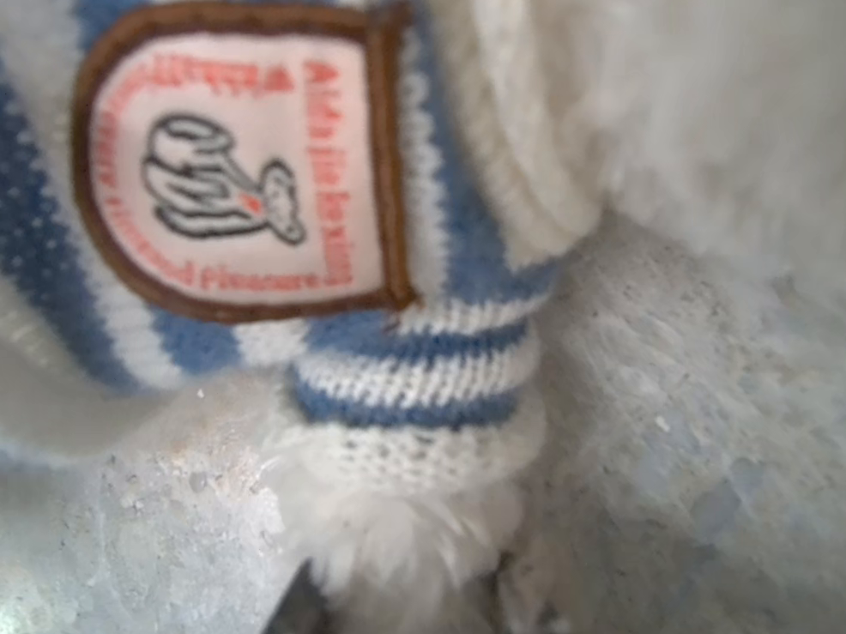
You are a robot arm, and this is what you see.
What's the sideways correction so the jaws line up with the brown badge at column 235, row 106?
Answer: 15 millimeters to the left
